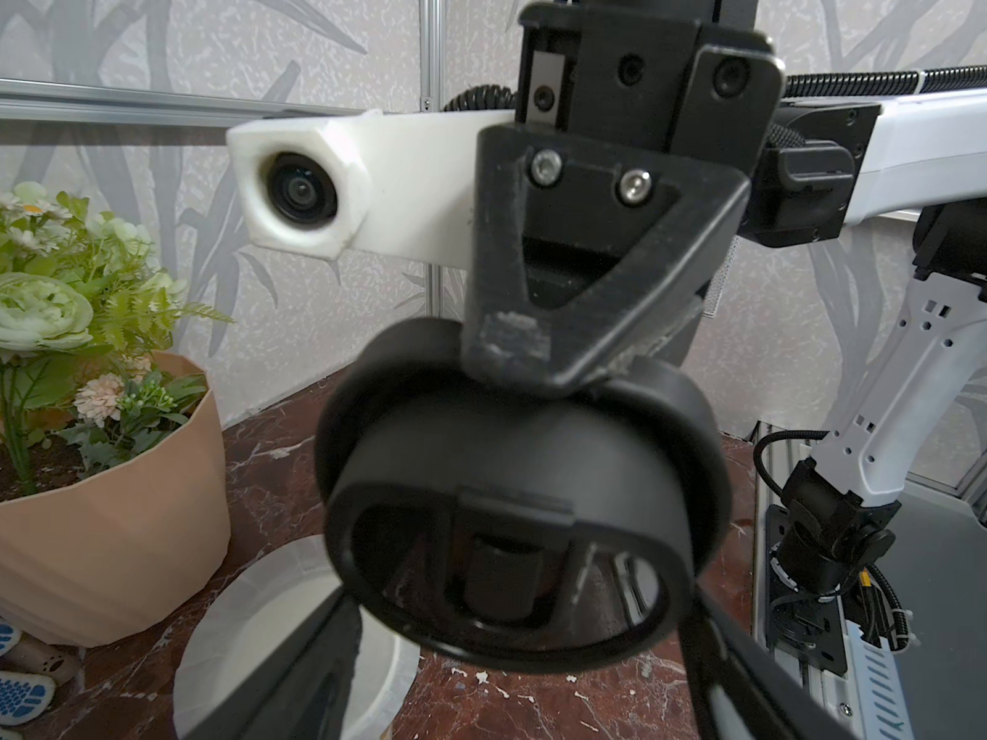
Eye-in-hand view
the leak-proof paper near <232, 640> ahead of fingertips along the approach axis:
7.4cm
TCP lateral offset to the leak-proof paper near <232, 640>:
left: 15.4cm
